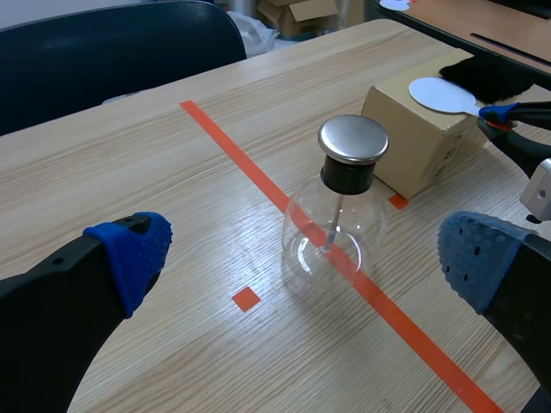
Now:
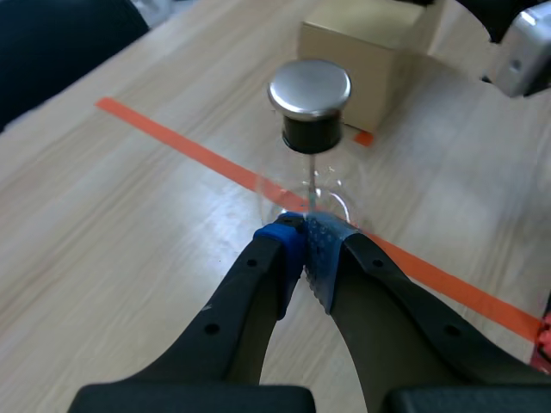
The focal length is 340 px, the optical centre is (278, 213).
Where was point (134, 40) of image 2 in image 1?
[230, 63]
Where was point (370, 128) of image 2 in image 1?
[407, 194]
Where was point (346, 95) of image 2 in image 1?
[382, 152]
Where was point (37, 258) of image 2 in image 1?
[91, 210]
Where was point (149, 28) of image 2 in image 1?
[246, 56]
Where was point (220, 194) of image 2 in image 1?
[256, 207]
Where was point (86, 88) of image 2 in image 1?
[178, 89]
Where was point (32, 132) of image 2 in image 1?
[124, 110]
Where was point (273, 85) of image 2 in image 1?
[325, 127]
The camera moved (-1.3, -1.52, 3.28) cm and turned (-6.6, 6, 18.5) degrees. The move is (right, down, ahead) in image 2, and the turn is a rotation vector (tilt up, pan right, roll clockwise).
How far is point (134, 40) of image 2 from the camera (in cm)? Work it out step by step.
In image 1: (230, 63)
Lens distortion: small
With the camera's turn undone = (230, 63) rotated by (6.6, -6, -18.5) degrees = (133, 41)
Shift in x = 133 − 134 = -1 px, too small to triangulate
Depth by eye ≈ 53.2 cm
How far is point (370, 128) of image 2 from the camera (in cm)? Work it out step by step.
In image 1: (407, 194)
Lens distortion: small
With the camera's turn undone = (407, 194) rotated by (6.6, -6, -18.5) degrees = (352, 122)
Shift in x = 352 − 370 = -18 px
Pixels from centre = 352 − 278 = 74 px
Depth = (focal length × move right − pixels from centre × move ahead) ÷ shift = (340 × (-1.3) − 74 × 3.28) ÷ (-18) = (-442 − 242.72) ÷ (-18) = -684.72 ÷ (-18) = 38.0 cm
